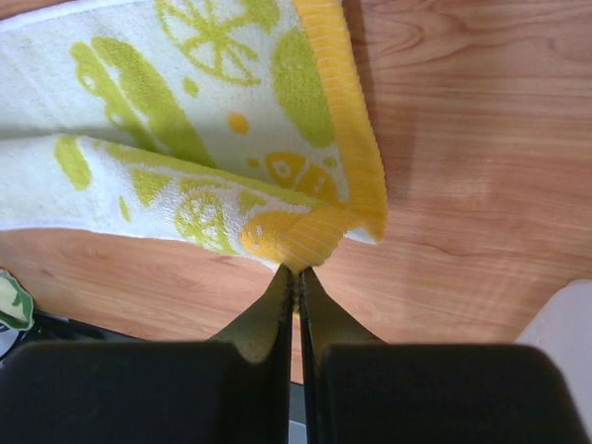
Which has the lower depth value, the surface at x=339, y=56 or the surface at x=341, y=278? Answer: surface at x=339, y=56
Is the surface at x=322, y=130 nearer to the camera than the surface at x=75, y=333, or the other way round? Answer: surface at x=322, y=130
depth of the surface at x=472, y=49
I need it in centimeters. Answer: 13.0
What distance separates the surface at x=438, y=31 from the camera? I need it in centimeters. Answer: 12.9
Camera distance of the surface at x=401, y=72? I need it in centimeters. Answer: 14.4
